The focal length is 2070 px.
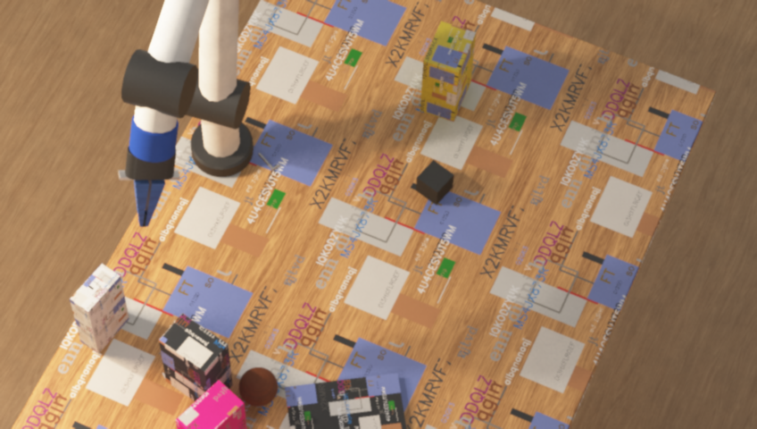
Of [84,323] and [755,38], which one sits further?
[755,38]

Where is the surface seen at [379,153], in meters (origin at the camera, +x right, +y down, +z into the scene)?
(0.002, -0.112, 3.777)

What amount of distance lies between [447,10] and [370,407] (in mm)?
837

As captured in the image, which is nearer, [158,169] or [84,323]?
[158,169]

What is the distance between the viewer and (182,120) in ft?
15.522

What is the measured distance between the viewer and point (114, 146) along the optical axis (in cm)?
469.5

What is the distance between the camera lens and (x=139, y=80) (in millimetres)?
3148

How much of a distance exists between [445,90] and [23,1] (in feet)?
5.001

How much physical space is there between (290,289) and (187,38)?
62.8cm

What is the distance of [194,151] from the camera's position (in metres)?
3.732

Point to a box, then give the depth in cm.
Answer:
(194, 357), 339.1 cm

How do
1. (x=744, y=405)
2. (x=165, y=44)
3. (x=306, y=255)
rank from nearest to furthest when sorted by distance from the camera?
(x=165, y=44)
(x=306, y=255)
(x=744, y=405)

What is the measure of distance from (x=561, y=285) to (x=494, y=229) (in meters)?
0.160

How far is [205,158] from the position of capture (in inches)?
146.65

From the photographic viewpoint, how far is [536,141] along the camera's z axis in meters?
3.795

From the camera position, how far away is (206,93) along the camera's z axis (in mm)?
3563

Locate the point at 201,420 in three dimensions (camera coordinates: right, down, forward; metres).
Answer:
(-0.287, 0.333, 3.343)

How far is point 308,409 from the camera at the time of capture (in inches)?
138.52
